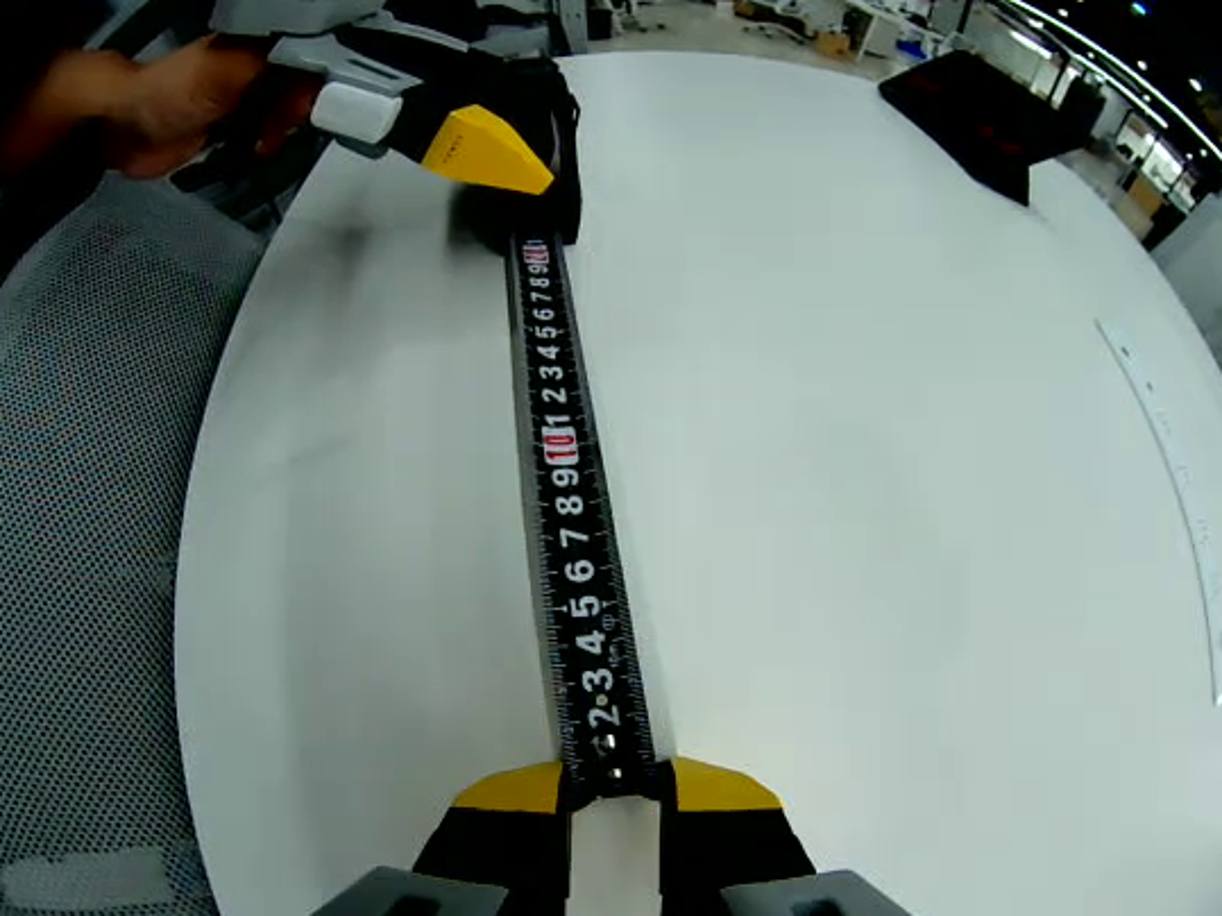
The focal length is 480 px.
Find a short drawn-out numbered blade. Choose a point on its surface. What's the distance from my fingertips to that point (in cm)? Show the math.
Where the fingertips would meet: at (631, 742), depth ≈ 12.5 cm
Short drawn-out numbered blade: at (590, 647), depth ≈ 11.7 cm
Forward = object depth − fingertip depth = 11.7 − 12.5 = -0.8 cm
Right of the fingertips ≈ -1.1 cm
Down from the fingertips ≈ -3.1 cm
Total distance = √(forward² + right² + down²) = √((-0.8)² + (-1.1)² + (-3.1)²) = 3.4 cm
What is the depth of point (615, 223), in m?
0.20
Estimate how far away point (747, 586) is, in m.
0.14
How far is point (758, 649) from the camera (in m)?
0.14
